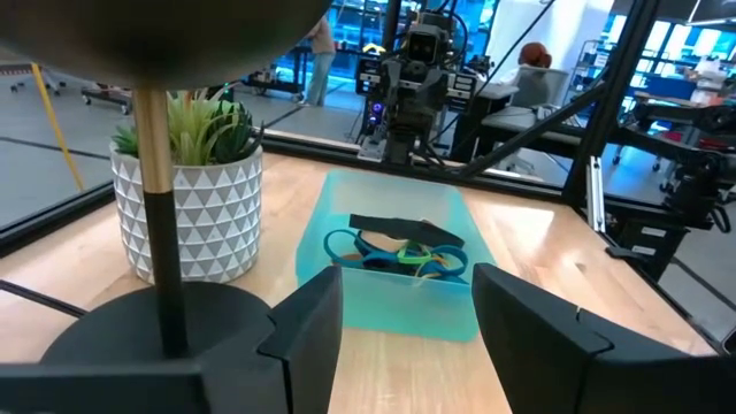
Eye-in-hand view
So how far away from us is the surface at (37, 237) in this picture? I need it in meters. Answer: 0.384 m
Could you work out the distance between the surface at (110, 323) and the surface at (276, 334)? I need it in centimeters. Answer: 26.1 cm
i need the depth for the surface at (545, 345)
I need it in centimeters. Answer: 6.9 cm
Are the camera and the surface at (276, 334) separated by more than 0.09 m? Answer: no
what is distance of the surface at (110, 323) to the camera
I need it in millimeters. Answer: 258 mm
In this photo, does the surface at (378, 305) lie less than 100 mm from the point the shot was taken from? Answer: no
